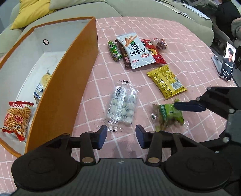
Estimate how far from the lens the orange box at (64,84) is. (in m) It's roughly 0.147 metres from the lens.
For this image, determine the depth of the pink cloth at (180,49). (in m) 0.337 metres or so.
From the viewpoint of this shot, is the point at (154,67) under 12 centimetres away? no
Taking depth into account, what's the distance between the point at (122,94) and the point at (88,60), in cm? Estimated: 10.7 centimetres.
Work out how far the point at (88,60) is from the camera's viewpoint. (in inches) It's 9.0 inches away.
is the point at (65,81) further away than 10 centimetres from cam yes
